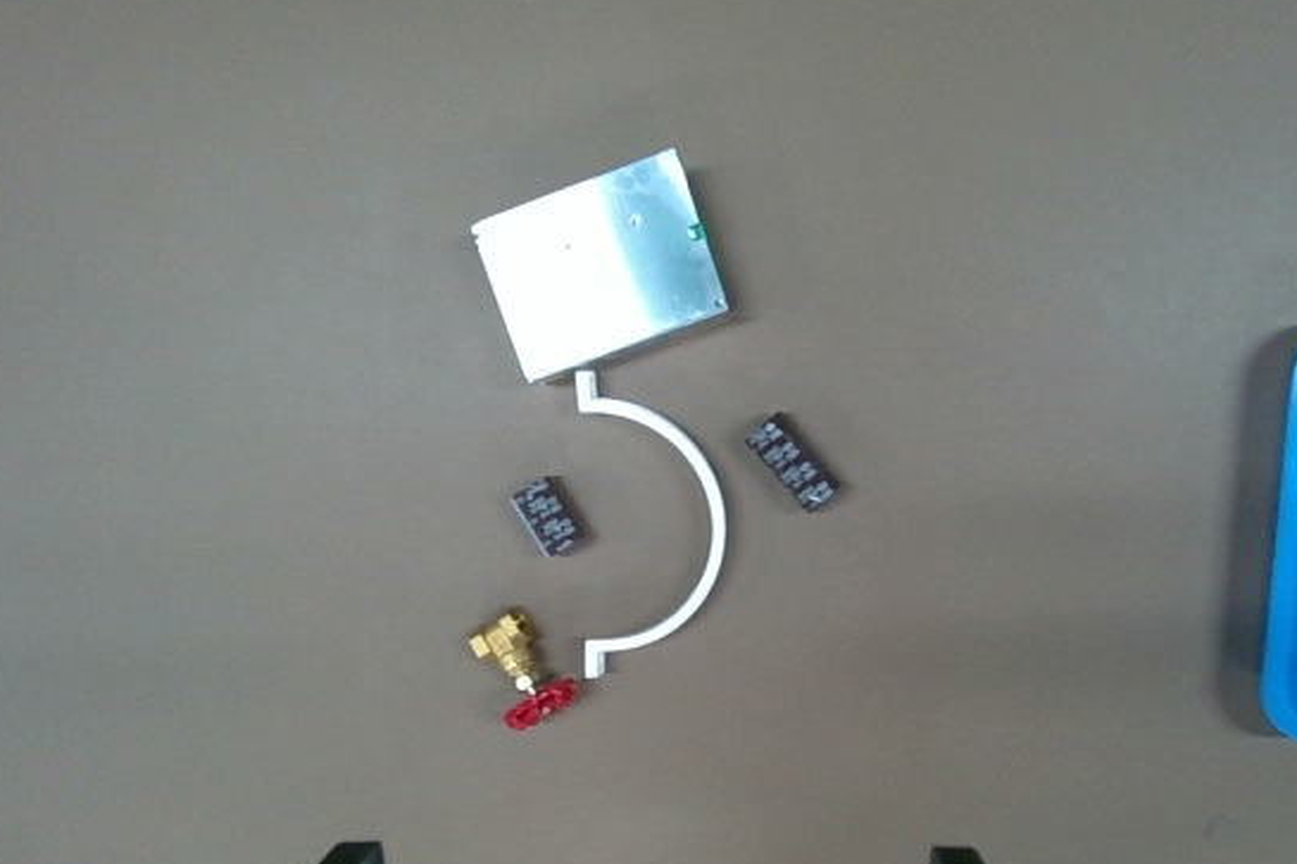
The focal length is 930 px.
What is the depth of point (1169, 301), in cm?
57.0
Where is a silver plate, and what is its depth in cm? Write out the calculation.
Location: (598, 265)
Edges: (501, 305), (703, 229)
Apparent size = √((703 - 501)² + (305 - 229)²) = 216 px
Physical size ≈ 13.0 cm
Depth = focal length · physical size / apparent size = 930 · 13.0 / 216 = 56.0 cm
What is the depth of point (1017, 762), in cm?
62.2
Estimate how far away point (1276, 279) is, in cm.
56.5
